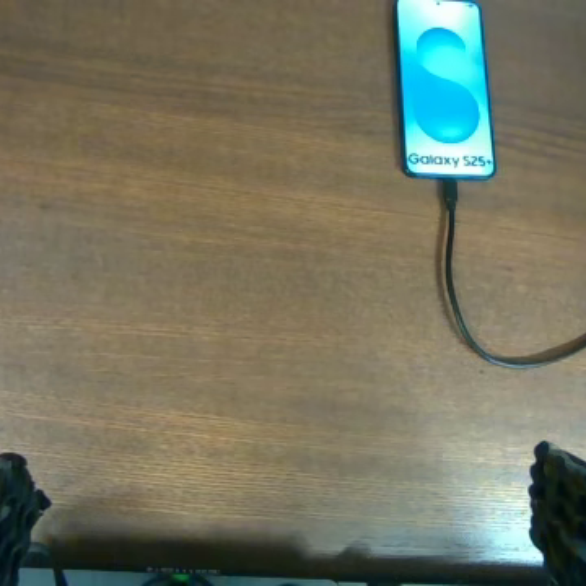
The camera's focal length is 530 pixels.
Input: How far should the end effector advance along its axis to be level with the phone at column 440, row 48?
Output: 40.7 cm
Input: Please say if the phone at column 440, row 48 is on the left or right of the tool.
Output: Right
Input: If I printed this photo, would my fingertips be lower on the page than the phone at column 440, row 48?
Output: Yes
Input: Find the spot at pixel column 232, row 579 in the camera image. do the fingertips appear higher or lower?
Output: Higher
